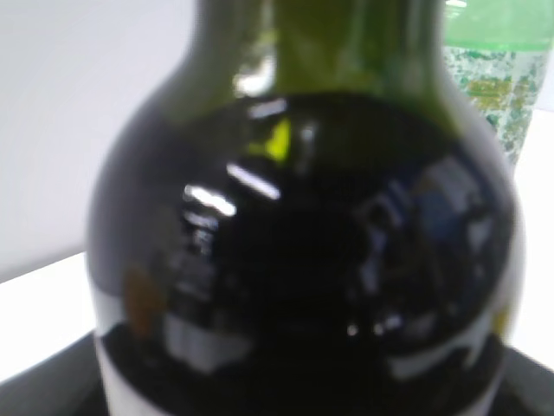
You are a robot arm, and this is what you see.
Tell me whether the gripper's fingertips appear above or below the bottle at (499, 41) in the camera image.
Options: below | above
below
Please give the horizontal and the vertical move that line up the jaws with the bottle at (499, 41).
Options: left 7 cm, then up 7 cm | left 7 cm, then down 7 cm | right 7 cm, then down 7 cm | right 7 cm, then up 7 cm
right 7 cm, then up 7 cm
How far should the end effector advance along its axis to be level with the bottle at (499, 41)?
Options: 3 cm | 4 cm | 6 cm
6 cm
